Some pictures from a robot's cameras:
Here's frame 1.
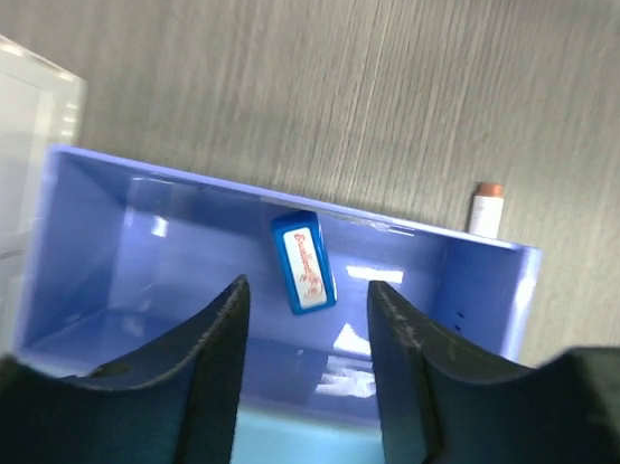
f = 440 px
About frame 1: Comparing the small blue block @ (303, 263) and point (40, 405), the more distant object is the small blue block @ (303, 263).
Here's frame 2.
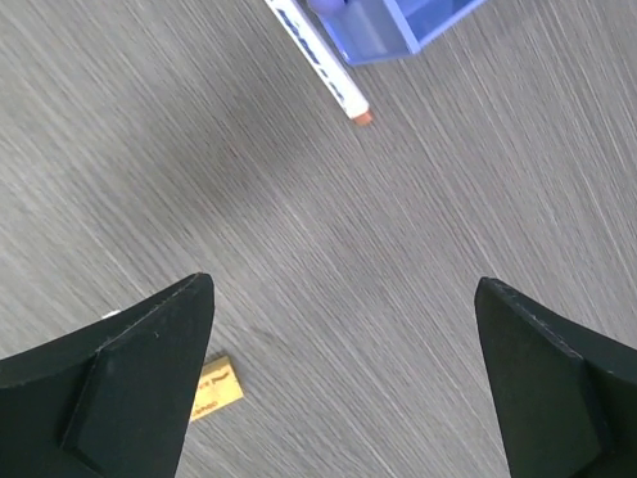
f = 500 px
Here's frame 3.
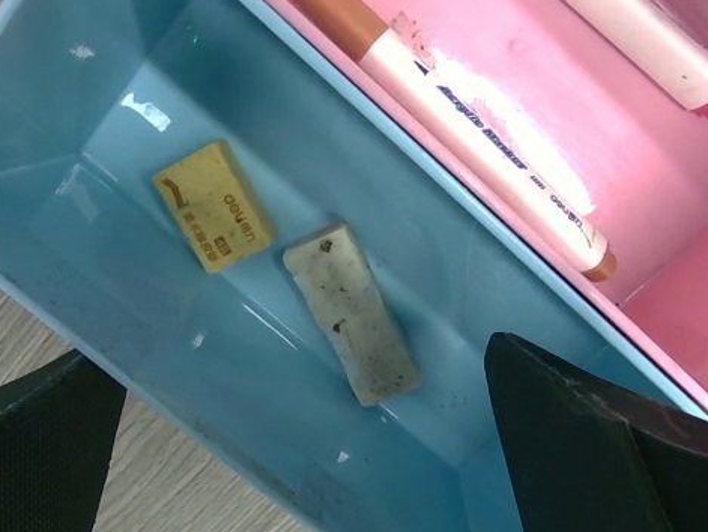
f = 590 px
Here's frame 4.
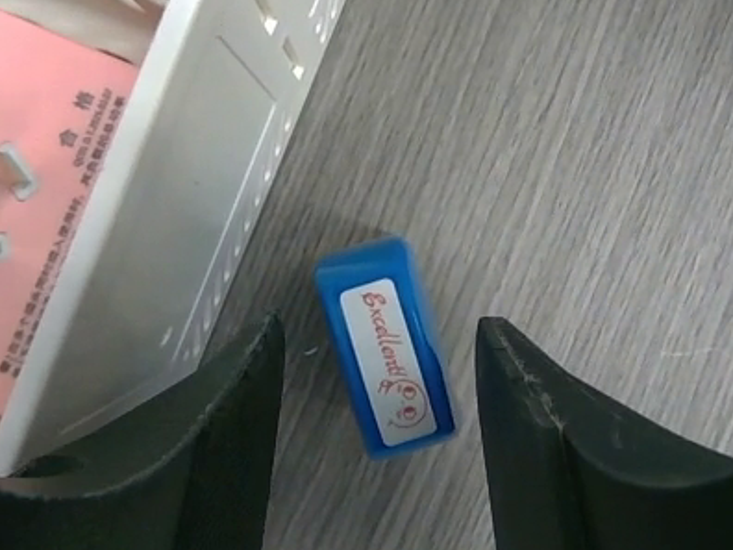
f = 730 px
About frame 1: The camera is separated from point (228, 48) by 8.4 in.
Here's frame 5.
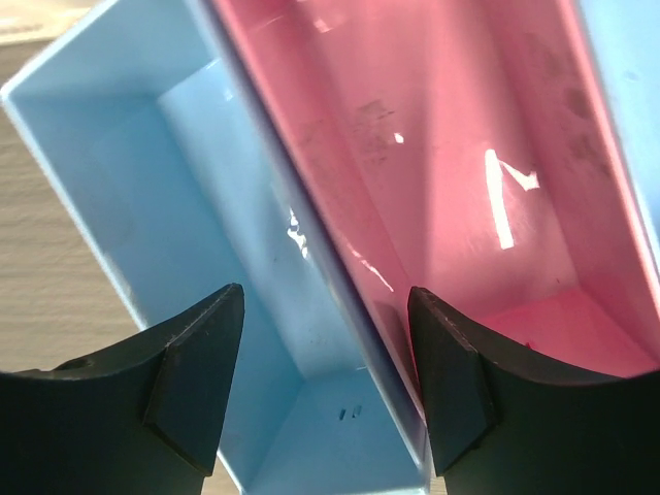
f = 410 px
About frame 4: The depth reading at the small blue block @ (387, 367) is 5.2 in.
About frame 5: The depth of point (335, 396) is 7.1 in.
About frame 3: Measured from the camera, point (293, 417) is 5.9 in away.
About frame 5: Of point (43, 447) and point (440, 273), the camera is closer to point (43, 447).
